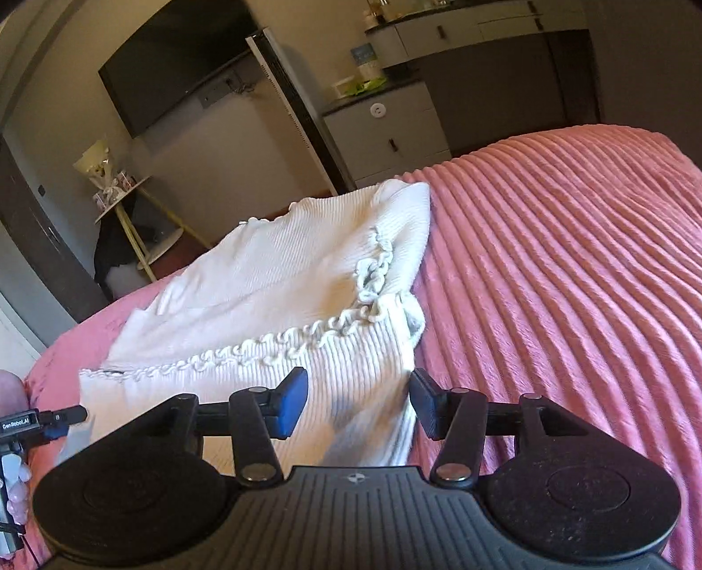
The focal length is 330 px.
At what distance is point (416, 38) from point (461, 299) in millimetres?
1146

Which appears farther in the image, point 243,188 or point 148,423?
point 243,188

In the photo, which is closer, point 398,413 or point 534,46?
point 398,413

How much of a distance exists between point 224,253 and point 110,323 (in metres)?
0.325

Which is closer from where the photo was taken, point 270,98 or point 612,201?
point 612,201

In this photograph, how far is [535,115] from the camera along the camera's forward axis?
1.358 metres

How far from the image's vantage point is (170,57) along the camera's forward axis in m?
1.246

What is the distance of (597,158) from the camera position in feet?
0.770

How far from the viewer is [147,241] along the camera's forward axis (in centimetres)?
191.6

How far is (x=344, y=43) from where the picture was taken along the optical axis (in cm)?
122.5

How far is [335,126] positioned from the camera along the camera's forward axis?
1.152 metres

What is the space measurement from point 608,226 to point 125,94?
7.124 feet

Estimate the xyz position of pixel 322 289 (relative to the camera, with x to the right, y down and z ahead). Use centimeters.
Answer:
(-2.2, 0.3, 25.7)

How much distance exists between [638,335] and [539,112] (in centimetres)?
174.0

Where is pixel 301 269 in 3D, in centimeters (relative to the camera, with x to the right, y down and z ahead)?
(-4.5, -1.4, 30.3)

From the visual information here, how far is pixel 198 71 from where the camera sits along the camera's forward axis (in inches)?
51.99

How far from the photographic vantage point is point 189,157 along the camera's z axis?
1.707 m

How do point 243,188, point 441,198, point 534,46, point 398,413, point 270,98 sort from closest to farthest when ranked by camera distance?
point 398,413, point 441,198, point 534,46, point 270,98, point 243,188

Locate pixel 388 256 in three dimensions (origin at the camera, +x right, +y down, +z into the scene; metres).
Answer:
(0.026, -0.020, 0.227)

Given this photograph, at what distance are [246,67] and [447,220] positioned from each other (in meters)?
1.672

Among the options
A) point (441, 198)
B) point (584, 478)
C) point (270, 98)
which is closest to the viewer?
point (584, 478)

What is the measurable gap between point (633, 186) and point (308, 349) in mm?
286

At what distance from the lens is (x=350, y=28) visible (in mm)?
1169
